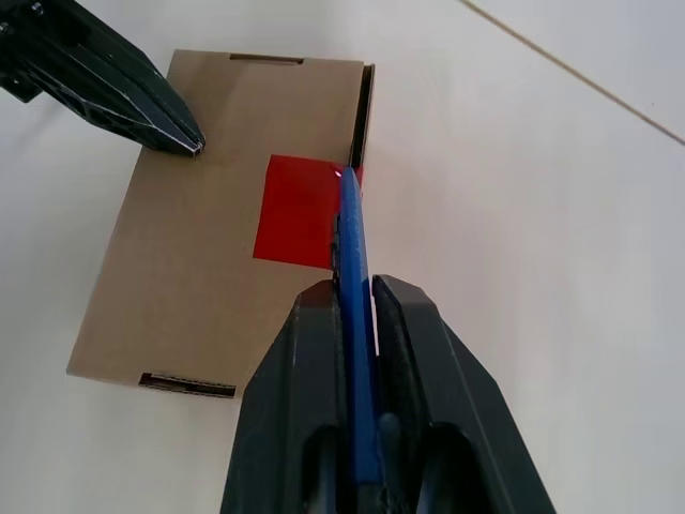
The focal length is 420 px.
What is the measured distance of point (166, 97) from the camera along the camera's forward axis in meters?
0.148

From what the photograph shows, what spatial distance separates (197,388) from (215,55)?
5.16 inches

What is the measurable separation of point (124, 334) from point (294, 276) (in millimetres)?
56

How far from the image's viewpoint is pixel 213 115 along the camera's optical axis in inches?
6.40

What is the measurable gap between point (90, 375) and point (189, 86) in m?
0.113

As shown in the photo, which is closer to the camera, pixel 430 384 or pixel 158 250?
pixel 430 384

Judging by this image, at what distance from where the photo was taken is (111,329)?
0.440 ft

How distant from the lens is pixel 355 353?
71mm

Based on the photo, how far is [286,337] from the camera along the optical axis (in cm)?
7.0

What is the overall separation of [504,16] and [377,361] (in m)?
0.275

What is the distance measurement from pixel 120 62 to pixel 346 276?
0.117 metres

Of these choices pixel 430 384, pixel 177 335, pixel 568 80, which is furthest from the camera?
pixel 568 80

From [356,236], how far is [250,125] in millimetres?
84

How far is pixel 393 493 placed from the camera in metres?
0.060

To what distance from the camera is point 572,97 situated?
0.804 ft

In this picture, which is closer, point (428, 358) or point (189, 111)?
point (428, 358)

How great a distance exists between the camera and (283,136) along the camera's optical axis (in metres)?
0.157

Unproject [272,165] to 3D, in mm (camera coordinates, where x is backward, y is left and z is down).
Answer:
(-152, 23, -33)

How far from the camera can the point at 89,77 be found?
137mm

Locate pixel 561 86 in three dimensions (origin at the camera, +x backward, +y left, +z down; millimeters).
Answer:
(-248, -134, -102)

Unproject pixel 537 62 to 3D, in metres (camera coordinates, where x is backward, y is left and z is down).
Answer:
(-0.253, -0.123, -0.118)

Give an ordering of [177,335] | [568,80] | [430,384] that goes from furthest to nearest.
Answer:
[568,80]
[177,335]
[430,384]
